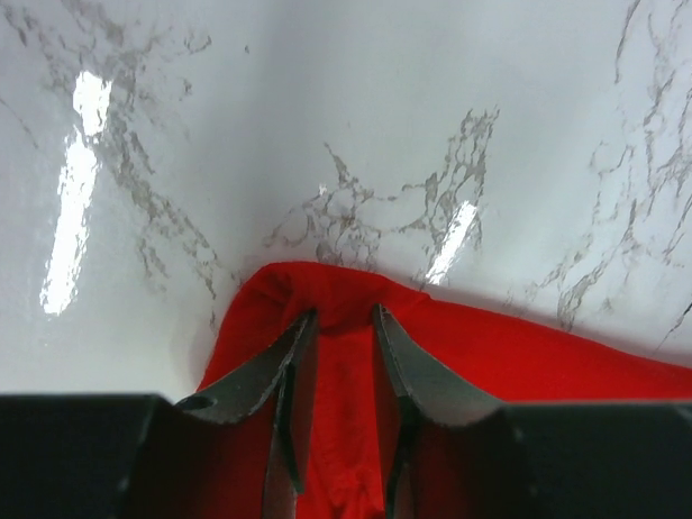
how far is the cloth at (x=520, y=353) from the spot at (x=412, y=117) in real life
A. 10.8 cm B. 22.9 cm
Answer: A.
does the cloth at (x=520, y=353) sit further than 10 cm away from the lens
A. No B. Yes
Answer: B.
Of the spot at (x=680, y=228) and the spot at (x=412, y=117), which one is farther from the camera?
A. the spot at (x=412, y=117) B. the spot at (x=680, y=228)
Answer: B.
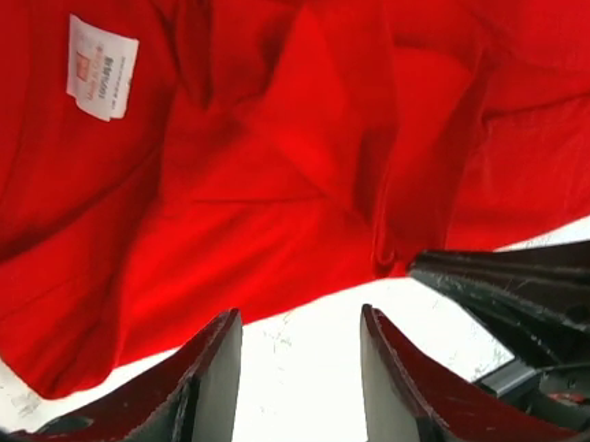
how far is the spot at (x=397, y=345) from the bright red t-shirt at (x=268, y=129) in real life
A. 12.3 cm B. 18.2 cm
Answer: A.
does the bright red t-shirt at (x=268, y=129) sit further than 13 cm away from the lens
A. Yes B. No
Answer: A.
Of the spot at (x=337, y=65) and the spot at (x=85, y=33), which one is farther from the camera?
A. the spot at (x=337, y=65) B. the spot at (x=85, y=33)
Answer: A.
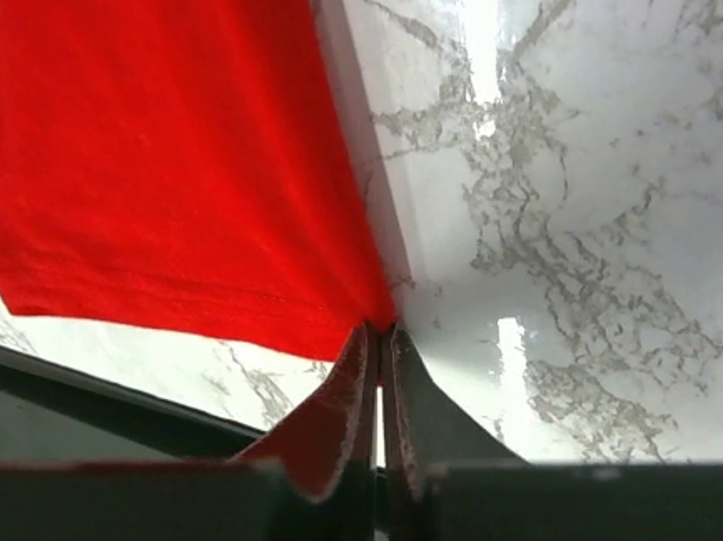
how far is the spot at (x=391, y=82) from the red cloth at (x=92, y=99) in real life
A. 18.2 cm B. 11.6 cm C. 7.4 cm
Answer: C.
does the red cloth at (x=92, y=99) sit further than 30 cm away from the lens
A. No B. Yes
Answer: A.
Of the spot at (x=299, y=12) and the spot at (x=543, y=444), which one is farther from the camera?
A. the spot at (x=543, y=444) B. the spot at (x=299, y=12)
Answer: A.
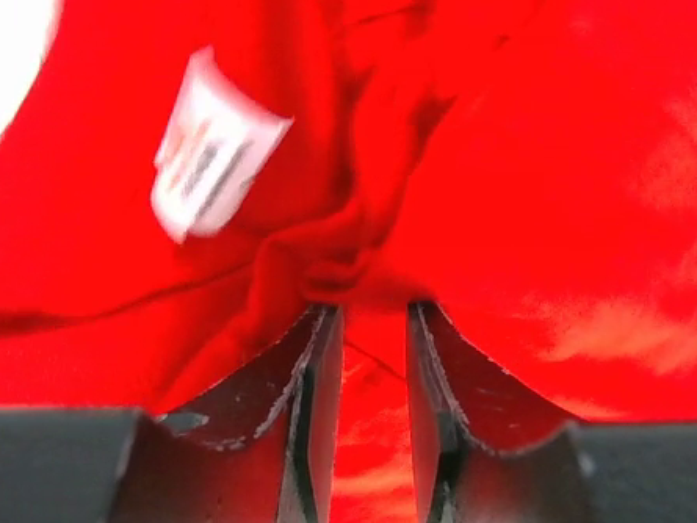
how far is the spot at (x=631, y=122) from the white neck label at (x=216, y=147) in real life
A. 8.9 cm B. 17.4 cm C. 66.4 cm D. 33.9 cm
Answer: A.
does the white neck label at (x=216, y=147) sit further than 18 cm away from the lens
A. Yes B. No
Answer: B.
